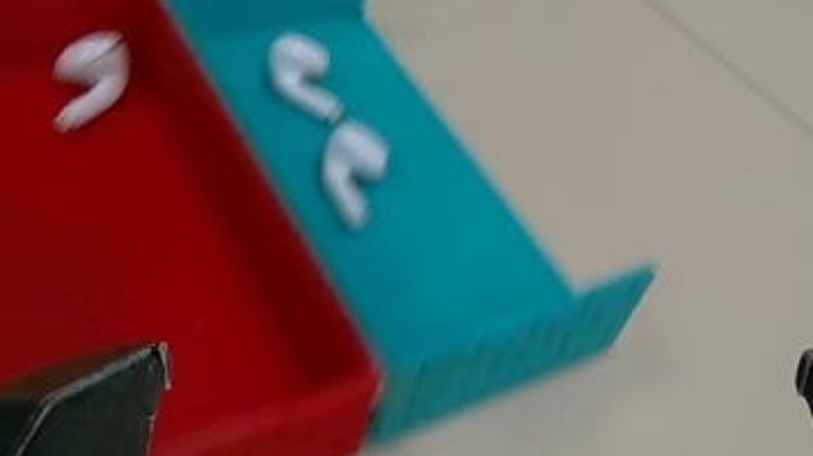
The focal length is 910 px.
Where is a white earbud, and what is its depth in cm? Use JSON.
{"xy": [97, 60], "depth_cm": 28.0}
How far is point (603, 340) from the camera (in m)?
0.262
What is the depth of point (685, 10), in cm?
42.5
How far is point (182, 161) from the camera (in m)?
0.276
